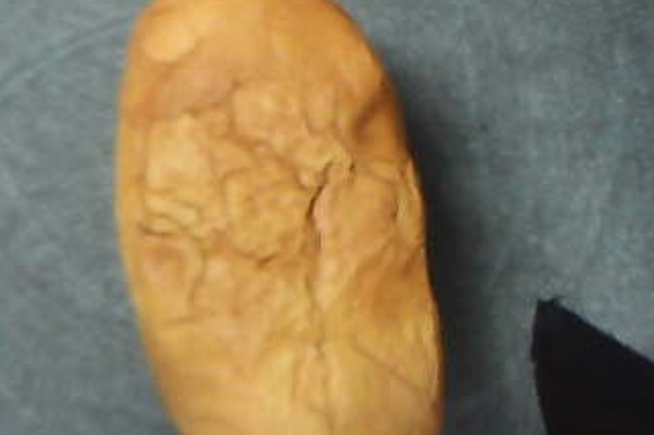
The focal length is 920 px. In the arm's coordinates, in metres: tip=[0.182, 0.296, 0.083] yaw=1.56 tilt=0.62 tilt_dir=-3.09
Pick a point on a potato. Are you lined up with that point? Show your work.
Potato: pixel (272, 244)
Where the gripper would land, going straight down: (269, 338)
Offset right in the picture ~ 0.000 m
Offset up in the picture ~ 0.014 m
Picture right, in the arm's axes = (cos(yaw), sin(yaw)) = (cos(1.56), sin(1.56)) = (0.011, 1.000)
Picture up, in the arm's axes = (-sin(yaw), cos(yaw)) = (-1.000, 0.011)
Move = offset right * picture right + offset up * picture up = 0.000 * (0.011, 1.000) + 0.014 * (-1.000, 0.011) = (-0.014, 0.000) m
Goal = tip + move = (0.182, 0.296) + (-0.014, 0.000) = (0.168, 0.296) m
Length of the move = sqrt((-0.014)**2 + 0.000**2) = 0.014 m
Lined up (within 0.02 m)? 0.014 < 0.02, so yes
